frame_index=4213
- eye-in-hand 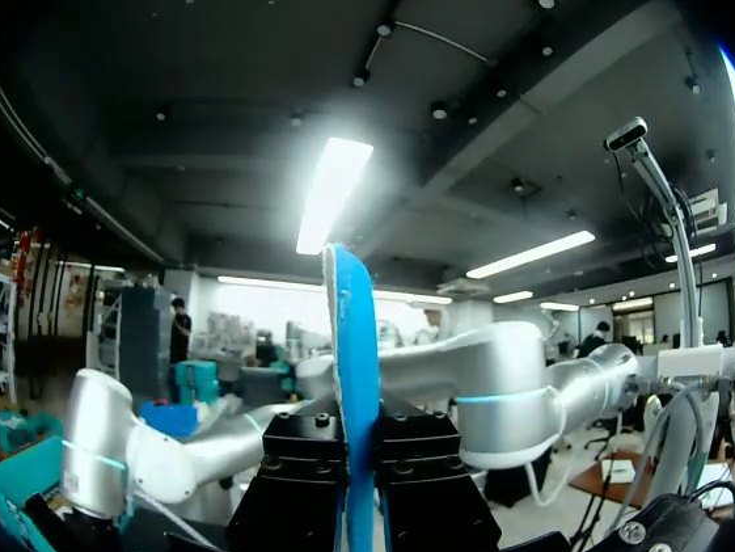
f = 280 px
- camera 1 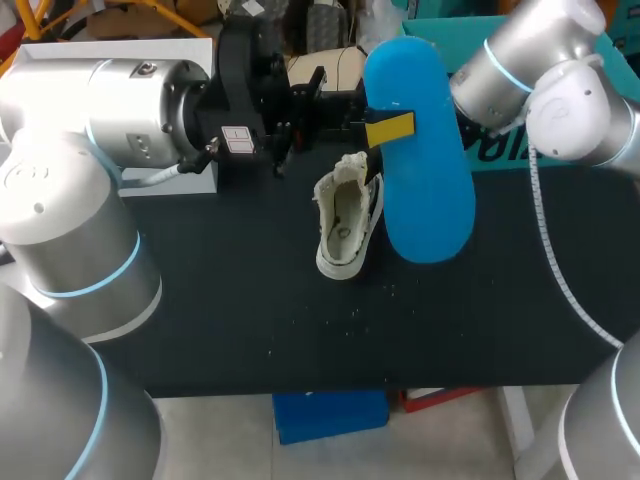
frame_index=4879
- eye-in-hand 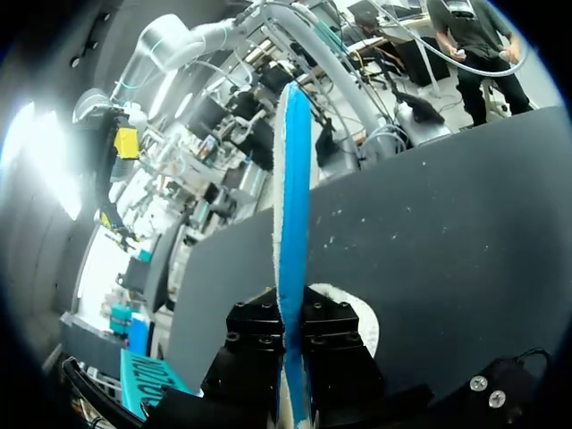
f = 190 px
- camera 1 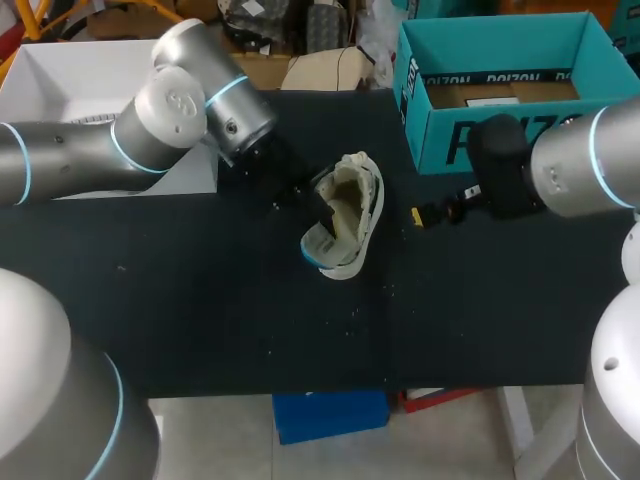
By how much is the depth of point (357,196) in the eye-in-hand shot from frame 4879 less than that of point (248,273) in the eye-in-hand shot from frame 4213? 15.9ft
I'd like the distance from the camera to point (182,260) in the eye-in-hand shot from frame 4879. about 8.5ft
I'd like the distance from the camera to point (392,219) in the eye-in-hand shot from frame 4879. about 0.6ft
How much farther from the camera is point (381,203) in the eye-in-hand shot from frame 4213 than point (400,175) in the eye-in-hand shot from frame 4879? 10.7ft
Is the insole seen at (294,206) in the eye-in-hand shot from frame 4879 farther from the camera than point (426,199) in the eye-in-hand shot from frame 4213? no
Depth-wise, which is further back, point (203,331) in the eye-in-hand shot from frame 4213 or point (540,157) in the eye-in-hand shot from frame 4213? point (203,331) in the eye-in-hand shot from frame 4213
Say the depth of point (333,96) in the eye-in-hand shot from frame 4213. about 6.5ft
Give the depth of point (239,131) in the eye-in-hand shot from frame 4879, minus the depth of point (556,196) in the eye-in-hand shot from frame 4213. -2.4ft
